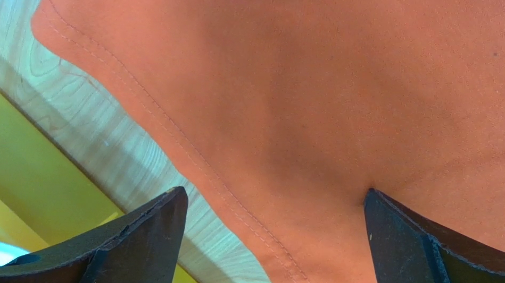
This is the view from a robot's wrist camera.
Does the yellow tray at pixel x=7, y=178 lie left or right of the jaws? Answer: Easy: left.
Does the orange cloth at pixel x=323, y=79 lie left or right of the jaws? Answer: Easy: right.
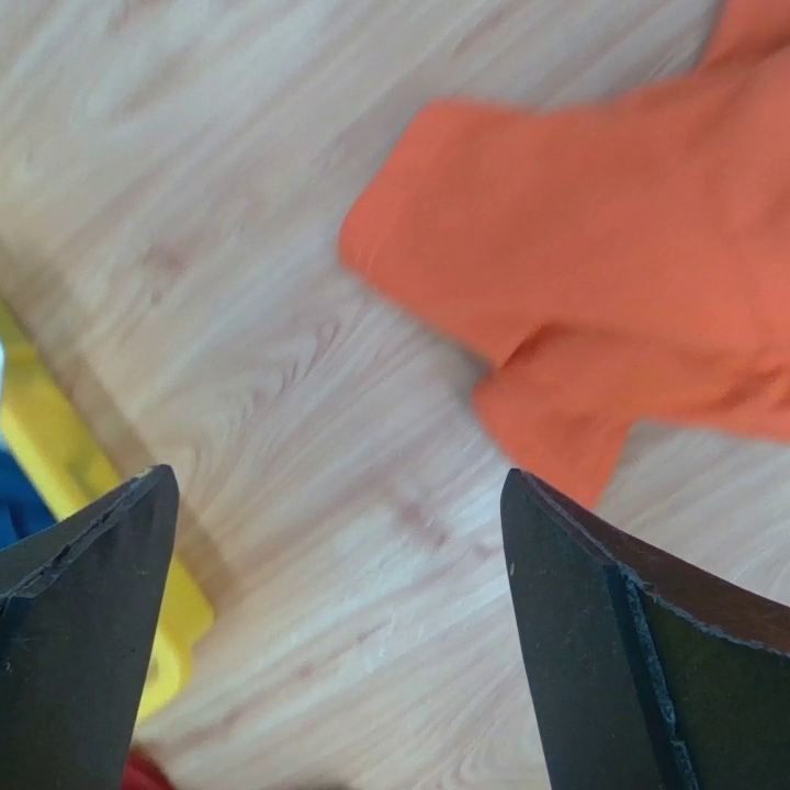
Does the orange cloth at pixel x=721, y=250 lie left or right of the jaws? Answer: Easy: right.
